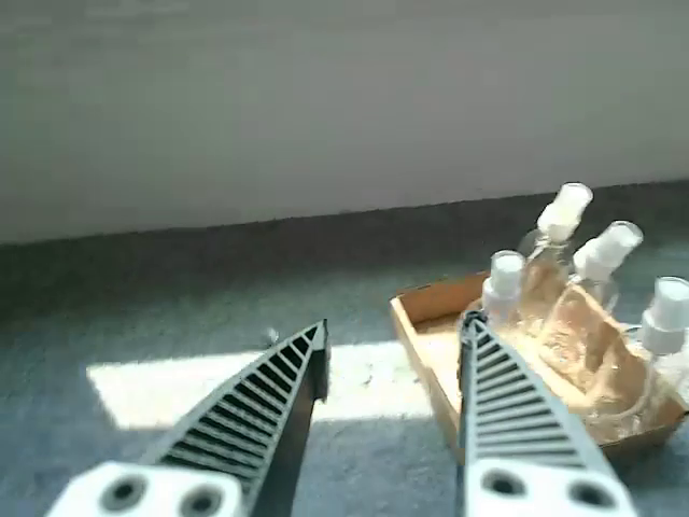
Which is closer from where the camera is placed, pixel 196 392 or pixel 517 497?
pixel 517 497

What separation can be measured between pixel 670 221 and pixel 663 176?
9.0 centimetres

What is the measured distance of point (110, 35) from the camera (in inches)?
15.15

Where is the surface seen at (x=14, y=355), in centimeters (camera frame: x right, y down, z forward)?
(-29.7, 8.8, 43.9)

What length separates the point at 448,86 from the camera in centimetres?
46.1

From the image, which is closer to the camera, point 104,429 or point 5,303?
point 104,429

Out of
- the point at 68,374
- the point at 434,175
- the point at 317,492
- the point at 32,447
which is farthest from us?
the point at 434,175

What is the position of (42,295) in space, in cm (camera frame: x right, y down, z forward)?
(-30.4, 3.8, 49.1)

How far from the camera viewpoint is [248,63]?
422 mm

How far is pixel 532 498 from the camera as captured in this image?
0.071 metres

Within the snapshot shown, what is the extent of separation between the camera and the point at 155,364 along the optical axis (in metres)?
0.420

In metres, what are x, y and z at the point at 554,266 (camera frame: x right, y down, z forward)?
(0.152, 0.006, 0.351)

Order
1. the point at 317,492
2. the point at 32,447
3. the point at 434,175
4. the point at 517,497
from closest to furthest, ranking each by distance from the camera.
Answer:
the point at 517,497, the point at 317,492, the point at 32,447, the point at 434,175

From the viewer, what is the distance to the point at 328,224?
0.538 m

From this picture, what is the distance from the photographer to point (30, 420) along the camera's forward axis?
1.279ft

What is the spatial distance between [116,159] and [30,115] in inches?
3.09

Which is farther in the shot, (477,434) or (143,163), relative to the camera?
(143,163)

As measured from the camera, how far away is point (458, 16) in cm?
41.7

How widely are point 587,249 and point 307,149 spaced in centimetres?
28.6

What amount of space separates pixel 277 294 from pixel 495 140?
27.7 centimetres

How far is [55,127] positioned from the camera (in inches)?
17.46

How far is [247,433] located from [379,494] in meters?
0.273

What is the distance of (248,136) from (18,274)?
28.9cm
